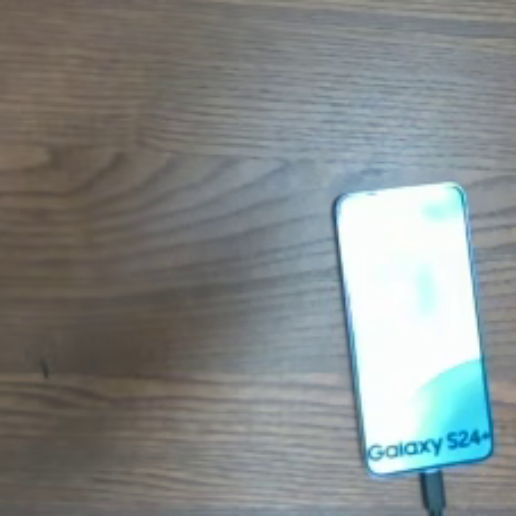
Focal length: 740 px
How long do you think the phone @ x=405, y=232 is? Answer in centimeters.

I'd put the phone @ x=405, y=232 at 15.7 cm.

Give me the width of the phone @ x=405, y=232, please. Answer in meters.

Looks like 0.075 m.

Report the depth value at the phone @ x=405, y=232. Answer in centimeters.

Roughly 42.1 cm.

